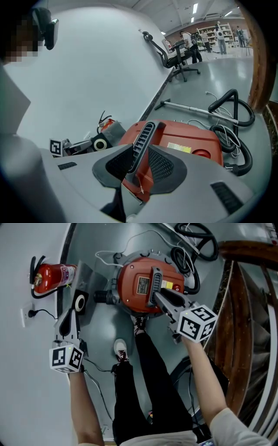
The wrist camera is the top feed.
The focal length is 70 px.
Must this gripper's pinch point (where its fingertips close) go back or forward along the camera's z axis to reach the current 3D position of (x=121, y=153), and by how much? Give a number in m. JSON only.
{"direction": "back", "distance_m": 0.034}

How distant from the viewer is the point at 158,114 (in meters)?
0.81

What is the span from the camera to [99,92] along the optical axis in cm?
51.4

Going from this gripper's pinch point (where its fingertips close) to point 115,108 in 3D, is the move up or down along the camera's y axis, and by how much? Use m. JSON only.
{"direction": "up", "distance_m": 0.082}

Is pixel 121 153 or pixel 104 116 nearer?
pixel 121 153

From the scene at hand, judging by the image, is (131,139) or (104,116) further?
(104,116)

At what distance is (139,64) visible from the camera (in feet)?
2.66

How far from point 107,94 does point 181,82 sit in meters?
1.25

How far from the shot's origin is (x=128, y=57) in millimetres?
690

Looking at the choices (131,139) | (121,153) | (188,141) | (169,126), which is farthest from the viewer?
(131,139)

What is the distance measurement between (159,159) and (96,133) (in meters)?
0.59

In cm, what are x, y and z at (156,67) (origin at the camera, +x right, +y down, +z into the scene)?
(31.8, -84.4, 109.3)

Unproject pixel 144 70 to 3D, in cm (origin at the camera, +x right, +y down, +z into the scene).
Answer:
(7.4, -61.4, 88.2)

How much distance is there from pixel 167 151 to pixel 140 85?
84.6 centimetres

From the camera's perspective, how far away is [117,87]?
62.3cm

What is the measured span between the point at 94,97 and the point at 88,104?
8.3cm

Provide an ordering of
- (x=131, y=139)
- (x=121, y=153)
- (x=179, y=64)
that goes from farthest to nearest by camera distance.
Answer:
(x=179, y=64), (x=131, y=139), (x=121, y=153)

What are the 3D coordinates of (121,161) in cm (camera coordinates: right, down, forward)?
(-2.4, 6.5, 7.1)

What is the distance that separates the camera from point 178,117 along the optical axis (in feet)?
2.01

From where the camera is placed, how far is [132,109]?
74.4cm

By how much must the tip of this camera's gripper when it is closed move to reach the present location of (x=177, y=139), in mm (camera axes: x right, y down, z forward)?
(84, 3, 12)

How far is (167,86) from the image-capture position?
1.22 meters

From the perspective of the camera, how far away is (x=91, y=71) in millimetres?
448

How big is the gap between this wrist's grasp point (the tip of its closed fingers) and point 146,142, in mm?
20

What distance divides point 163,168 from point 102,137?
0.31 meters

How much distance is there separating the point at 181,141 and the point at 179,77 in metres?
1.56

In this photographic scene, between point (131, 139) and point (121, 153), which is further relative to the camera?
point (131, 139)
